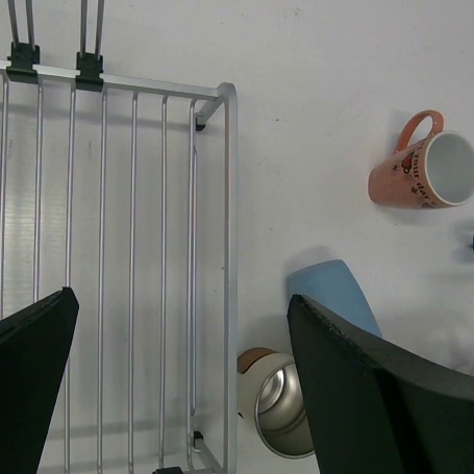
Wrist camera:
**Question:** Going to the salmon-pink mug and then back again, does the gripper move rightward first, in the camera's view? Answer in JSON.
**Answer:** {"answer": "yes"}

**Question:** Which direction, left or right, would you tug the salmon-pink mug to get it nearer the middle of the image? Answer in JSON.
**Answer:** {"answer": "left"}

